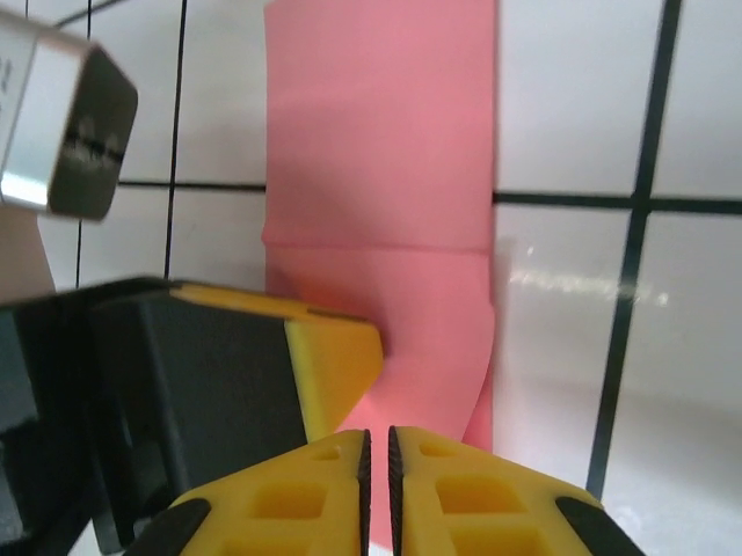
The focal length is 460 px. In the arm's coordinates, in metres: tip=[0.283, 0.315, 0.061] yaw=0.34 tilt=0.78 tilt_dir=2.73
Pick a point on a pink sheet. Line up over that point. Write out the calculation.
Pink sheet: pixel (377, 232)
Where the gripper would land: (480, 405)
Error right in the image ≈ -0.033 m
Error up in the image ≈ 0.053 m
Image right, in the arm's axes = (cos(yaw), sin(yaw)) = (cos(0.34), sin(0.34)) = (0.943, 0.333)
Image up, in the arm's axes = (-sin(yaw), cos(yaw)) = (-0.333, 0.943)
Move = error right × image right + error up × image up = -0.033 × (0.943, 0.333) + 0.053 × (-0.333, 0.943) = (-0.049, 0.039) m
Target = tip + move = (0.283, 0.315) + (-0.049, 0.039) = (0.234, 0.354) m
Distance to move = √((-0.049)² + 0.039²) = 0.063 m
Lined up before the move (within 0.02 m)? 0.063 ≥ 0.02, so no
